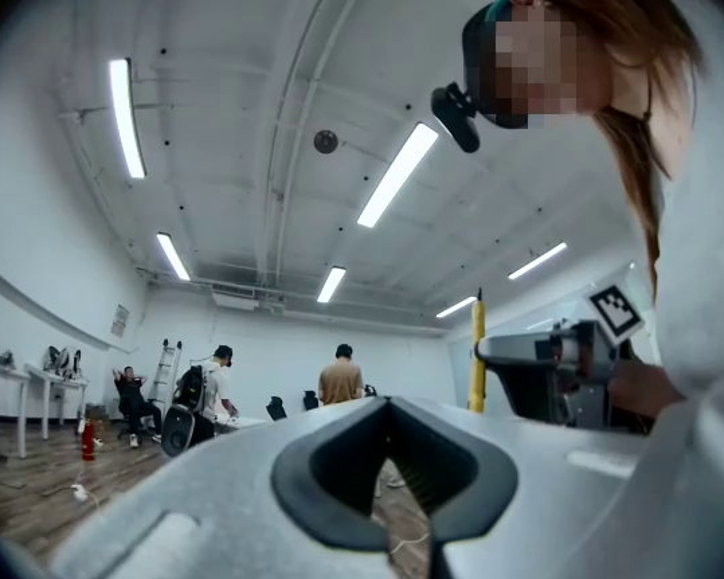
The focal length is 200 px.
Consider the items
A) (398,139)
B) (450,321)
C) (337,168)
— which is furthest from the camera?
(450,321)

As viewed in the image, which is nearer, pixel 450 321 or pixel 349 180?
pixel 349 180

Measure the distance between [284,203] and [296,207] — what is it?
10.90 inches

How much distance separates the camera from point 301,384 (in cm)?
358.8

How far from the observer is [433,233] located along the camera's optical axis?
3226mm

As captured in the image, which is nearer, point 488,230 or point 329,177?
point 329,177

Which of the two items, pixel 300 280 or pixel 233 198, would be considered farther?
pixel 300 280

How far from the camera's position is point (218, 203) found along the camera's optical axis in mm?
2280

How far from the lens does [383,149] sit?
197.0cm

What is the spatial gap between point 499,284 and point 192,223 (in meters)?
6.050

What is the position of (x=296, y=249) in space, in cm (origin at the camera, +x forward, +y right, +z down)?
(337.2, -112.6, -69.3)

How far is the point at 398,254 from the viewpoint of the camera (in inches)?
146.29

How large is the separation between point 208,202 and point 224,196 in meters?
0.265

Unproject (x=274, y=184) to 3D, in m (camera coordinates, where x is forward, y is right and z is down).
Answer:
(2.226, -1.064, -1.271)

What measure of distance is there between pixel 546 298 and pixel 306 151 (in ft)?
15.588

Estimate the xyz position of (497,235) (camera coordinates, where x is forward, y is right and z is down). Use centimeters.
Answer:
(320.6, 246.8, -101.3)

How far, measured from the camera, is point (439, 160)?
6.942 ft

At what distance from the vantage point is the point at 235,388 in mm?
3119

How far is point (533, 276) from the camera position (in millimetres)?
3462

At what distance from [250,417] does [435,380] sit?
4.237 meters

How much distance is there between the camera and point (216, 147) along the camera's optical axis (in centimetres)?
164.5

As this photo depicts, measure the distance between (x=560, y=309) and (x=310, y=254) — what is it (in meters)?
4.831

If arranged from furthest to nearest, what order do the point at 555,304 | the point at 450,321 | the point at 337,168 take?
the point at 450,321 → the point at 555,304 → the point at 337,168
